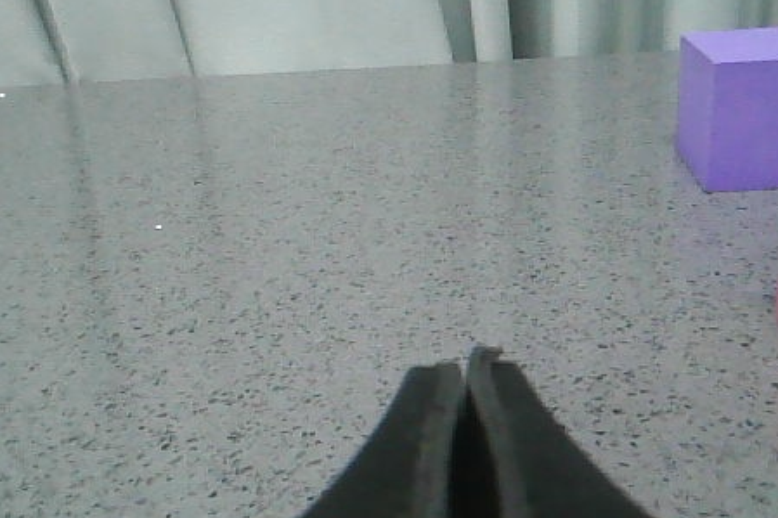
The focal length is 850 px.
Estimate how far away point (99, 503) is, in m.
0.224
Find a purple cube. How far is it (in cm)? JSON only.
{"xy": [766, 94], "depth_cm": 36.3}
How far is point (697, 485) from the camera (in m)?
0.216
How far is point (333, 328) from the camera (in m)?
0.297
